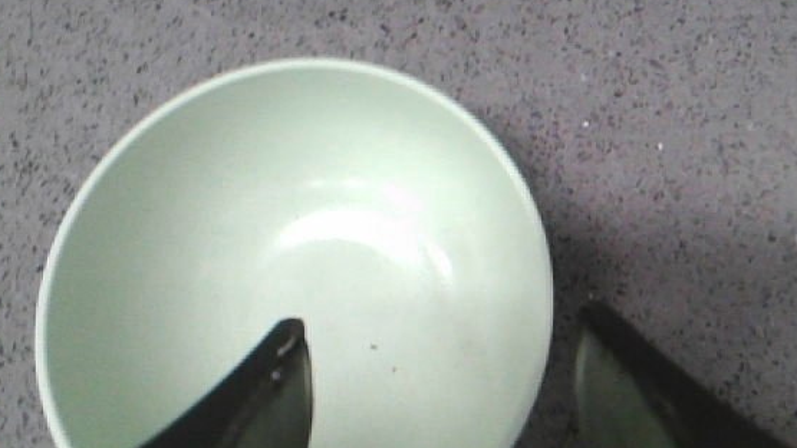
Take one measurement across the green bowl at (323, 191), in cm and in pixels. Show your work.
Actual span ≈ 13.5 cm
Edges: (57, 234), (548, 348)
Span in pixels = √((548 − 57)² + (348 − 234)²) = 504 px
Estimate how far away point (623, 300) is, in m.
0.24
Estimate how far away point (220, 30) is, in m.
0.28
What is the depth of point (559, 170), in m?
0.26
